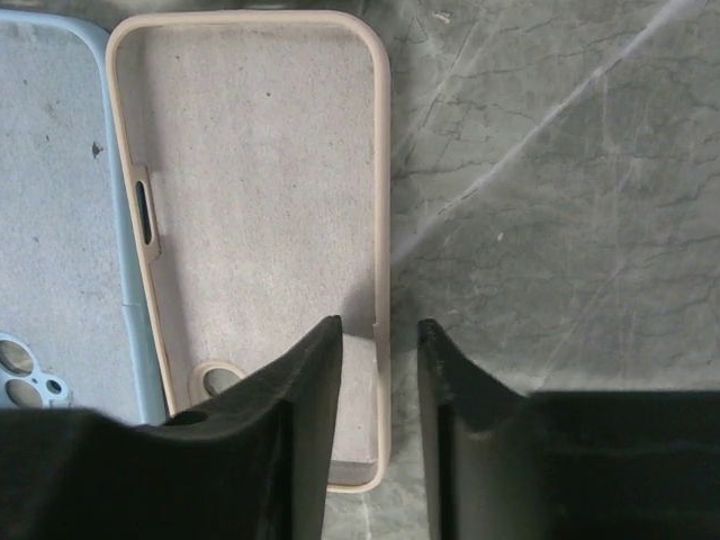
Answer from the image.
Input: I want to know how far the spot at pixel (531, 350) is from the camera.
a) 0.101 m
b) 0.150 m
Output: b
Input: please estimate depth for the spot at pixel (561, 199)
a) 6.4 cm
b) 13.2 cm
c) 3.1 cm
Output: b
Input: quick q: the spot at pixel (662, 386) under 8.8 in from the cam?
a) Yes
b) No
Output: a
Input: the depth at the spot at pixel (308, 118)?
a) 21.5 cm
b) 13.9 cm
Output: b
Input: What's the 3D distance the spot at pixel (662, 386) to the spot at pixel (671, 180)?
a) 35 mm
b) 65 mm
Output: b
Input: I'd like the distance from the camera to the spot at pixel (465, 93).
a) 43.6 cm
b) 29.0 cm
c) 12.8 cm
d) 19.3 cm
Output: c
